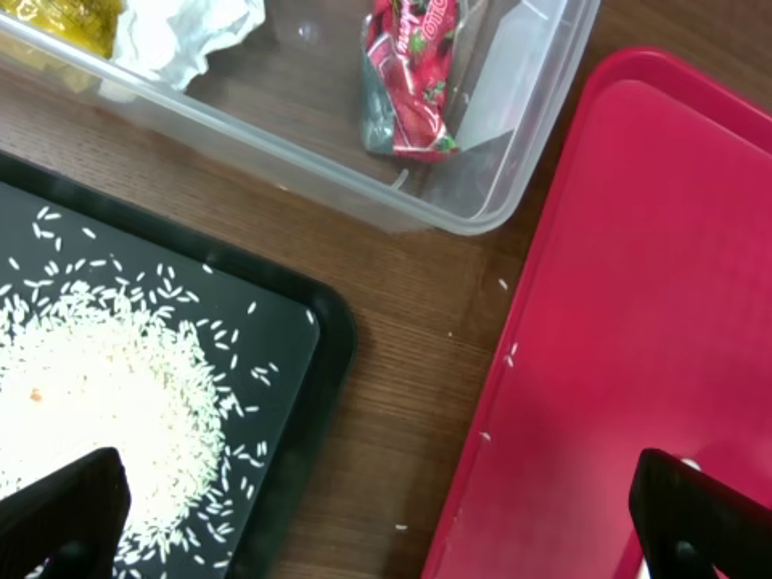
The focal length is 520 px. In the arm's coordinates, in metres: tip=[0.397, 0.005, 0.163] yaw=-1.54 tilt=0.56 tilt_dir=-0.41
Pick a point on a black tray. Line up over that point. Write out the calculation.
Black tray: pixel (304, 344)
Spot straight below the gripper: (293, 372)
Error right in the image ≈ 0.005 m
Error up in the image ≈ 0.013 m
Image right, in the arm's axes = (cos(yaw), sin(yaw)) = (cos(-1.54), sin(-1.54)) = (0.031, -1.000)
Image up, in the arm's axes = (-sin(yaw), cos(yaw)) = (1.000, 0.031)
Move = error right × image right + error up × image up = 0.005 × (0.031, -1.000) + 0.013 × (1.000, 0.031) = (0.013, -0.005) m
Target = tip + move = (0.397, 0.005) + (0.013, -0.005) = (0.410, 0.000) m
Length of the move = √(0.013² + (-0.005)²) = 0.014 m
Lined up already (within 0.02 m)? 0.014 < 0.02, so yes
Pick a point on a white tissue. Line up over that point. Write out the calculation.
White tissue: pixel (192, 31)
Spot straight below the gripper: (293, 372)
Error right in the image ≈ -0.048 m
Error up in the image ≈ 0.149 m
Image right, in the arm's axes = (cos(yaw), sin(yaw)) = (cos(-1.54), sin(-1.54)) = (0.031, -1.000)
Image up, in the arm's axes = (-sin(yaw), cos(yaw)) = (1.000, 0.031)
Move = error right × image right + error up × image up = -0.048 × (0.031, -1.000) + 0.149 × (1.000, 0.031) = (0.148, 0.053) m
Target = tip + move = (0.397, 0.005) + (0.148, 0.053) = (0.545, 0.058) m
Length of the move = √(0.148² + 0.053²) = 0.157 m
Lined up already (within 0.02 m)? 0.157 ≥ 0.02, so no
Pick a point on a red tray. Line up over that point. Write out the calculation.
Red tray: pixel (705, 290)
Spot straight below the gripper: (293, 372)
Error right in the image ≈ 0.258 m
Error up in the image ≈ 0.046 m
Image right, in the arm's axes = (cos(yaw), sin(yaw)) = (cos(-1.54), sin(-1.54)) = (0.031, -1.000)
Image up, in the arm's axes = (-sin(yaw), cos(yaw)) = (1.000, 0.031)
Move = error right × image right + error up × image up = 0.258 × (0.031, -1.000) + 0.046 × (1.000, 0.031) = (0.054, -0.257) m
Target = tip + move = (0.397, 0.005) + (0.054, -0.257) = (0.451, -0.252) m
Length of the move = √(0.054² + (-0.257)²) = 0.263 m
Lined up already (within 0.02 m)? 0.263 ≥ 0.02, so no
